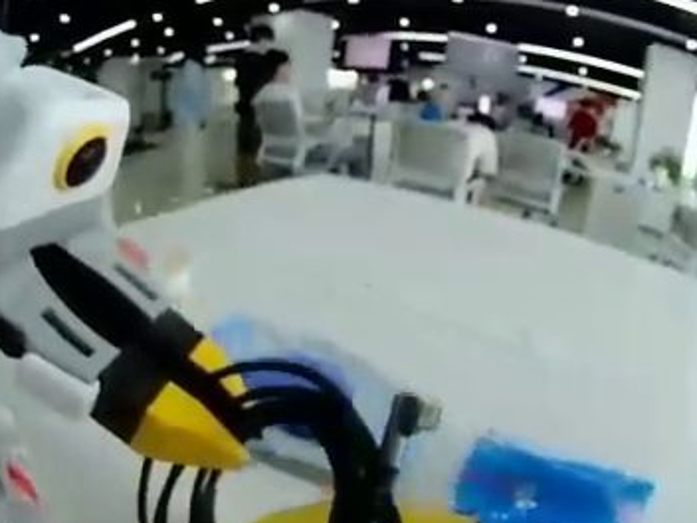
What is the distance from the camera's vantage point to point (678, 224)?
7.712 ft

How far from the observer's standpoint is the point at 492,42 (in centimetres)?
284.9

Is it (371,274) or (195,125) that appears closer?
(371,274)

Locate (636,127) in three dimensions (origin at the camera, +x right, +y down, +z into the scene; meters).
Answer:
(3.553, -1.833, 4.208)

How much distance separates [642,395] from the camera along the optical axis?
341 millimetres

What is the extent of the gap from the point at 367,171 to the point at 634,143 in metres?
3.536

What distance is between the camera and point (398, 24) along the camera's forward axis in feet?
16.288

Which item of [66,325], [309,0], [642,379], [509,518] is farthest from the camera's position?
[309,0]

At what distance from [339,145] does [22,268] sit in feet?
11.118

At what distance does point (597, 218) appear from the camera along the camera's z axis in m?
2.580

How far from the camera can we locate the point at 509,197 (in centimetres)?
288.9

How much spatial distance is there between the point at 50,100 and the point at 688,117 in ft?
19.488

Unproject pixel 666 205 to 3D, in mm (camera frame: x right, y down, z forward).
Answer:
(2235, -496, 2358)

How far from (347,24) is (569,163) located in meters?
3.888

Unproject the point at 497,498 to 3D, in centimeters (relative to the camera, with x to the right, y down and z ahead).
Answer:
(9.3, 14.4, 21.8)

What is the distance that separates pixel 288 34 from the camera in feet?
14.834

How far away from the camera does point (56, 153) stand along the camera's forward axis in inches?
4.46

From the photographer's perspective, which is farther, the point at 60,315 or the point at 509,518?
the point at 509,518

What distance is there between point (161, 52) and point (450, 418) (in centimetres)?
561.6

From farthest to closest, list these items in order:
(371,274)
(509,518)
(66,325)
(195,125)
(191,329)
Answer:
(195,125) → (371,274) → (509,518) → (191,329) → (66,325)

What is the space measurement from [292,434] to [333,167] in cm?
304.3

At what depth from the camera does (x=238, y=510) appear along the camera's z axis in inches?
8.62

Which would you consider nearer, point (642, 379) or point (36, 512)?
point (36, 512)
